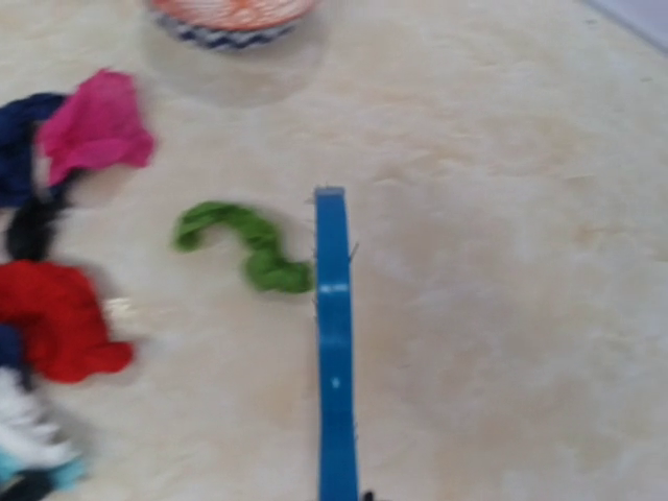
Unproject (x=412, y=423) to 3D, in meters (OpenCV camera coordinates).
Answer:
(0.043, 0.089, 0.267)

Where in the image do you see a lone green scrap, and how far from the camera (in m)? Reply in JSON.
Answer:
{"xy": [263, 242], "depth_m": 0.259}

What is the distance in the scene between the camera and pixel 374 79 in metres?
0.336

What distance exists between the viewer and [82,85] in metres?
0.247

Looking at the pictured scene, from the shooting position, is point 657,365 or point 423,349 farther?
point 657,365

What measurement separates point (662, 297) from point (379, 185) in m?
0.219

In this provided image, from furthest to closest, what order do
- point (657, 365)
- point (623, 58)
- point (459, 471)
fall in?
point (623, 58) → point (657, 365) → point (459, 471)

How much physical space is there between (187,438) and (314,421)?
0.062 meters

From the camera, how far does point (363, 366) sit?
271mm

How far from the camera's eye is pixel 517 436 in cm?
27.8

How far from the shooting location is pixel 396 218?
305 millimetres

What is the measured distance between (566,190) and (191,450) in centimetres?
28.6

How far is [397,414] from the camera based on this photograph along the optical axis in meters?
0.267

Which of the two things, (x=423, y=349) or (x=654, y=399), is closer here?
(x=423, y=349)

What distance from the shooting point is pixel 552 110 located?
36.9 cm

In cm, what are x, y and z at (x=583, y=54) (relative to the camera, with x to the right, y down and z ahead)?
(21.2, -16.3, 40.2)

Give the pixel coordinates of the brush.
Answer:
[334, 356]

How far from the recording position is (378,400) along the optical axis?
0.876 feet

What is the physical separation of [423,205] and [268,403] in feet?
0.476
